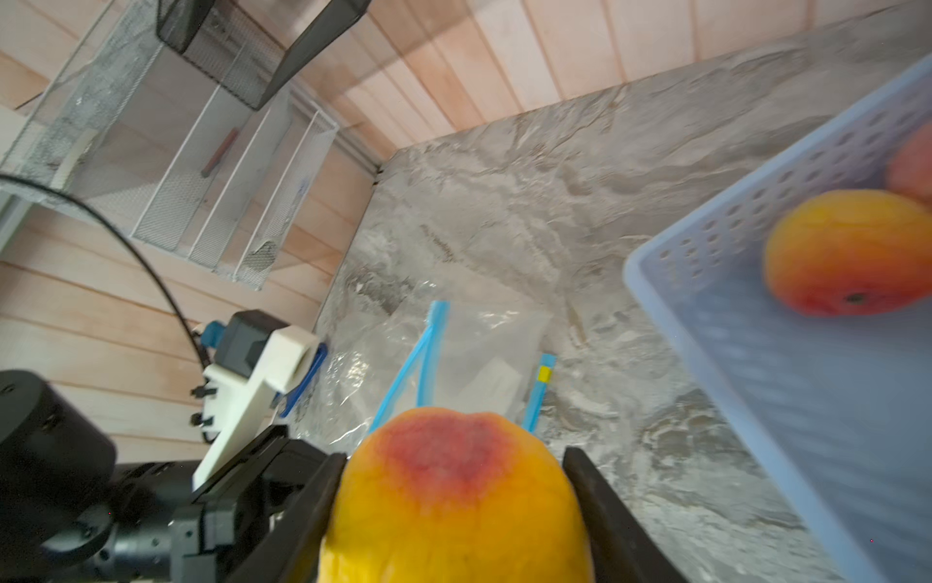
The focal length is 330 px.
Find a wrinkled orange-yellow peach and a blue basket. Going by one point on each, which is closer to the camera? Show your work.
Wrinkled orange-yellow peach: at (457, 506), depth ≈ 6.7 cm
Blue basket: at (820, 389), depth ≈ 20.3 cm
Comparison: 6.7 < 20.3
Closer: wrinkled orange-yellow peach
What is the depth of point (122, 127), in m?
0.482
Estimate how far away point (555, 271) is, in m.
0.359
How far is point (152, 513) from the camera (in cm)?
17.0
